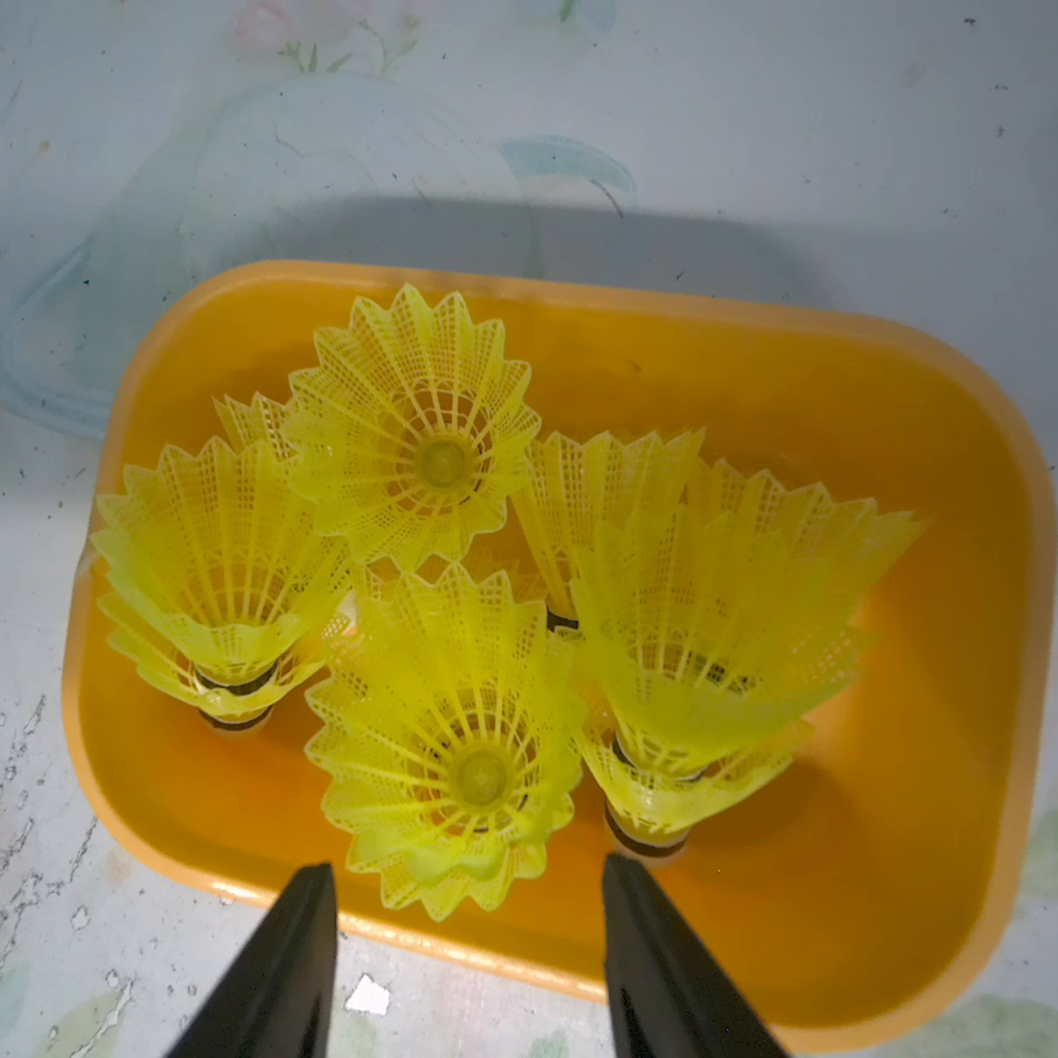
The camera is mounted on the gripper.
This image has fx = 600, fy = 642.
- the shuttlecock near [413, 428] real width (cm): 6.5
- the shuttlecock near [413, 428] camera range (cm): 16.7
